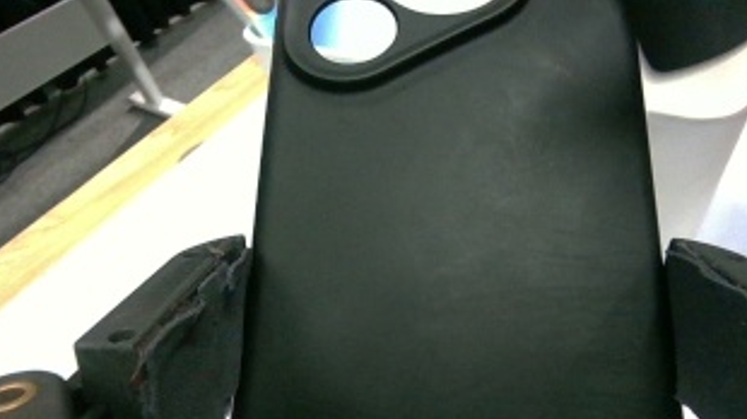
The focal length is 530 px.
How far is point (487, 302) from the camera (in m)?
0.09
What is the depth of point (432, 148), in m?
0.09
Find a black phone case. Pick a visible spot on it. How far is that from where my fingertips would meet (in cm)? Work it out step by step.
Where the fingertips would meet: pixel (449, 286), depth ~ 11.4 cm
Black phone case: pixel (459, 412), depth ~ 8.0 cm
Forward = object depth - fingertip depth = 8.0 - 11.4 = -3.4 cm
Right of the fingertips ~ -0.1 cm
Down from the fingertips ~ 1.7 cm
Total distance = sqrt(forward**2 + right**2 + down**2) = sqrt((-3.4)**2 + (-0.1)**2 + 1.7**2) = 3.8 cm
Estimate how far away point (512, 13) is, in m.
0.10
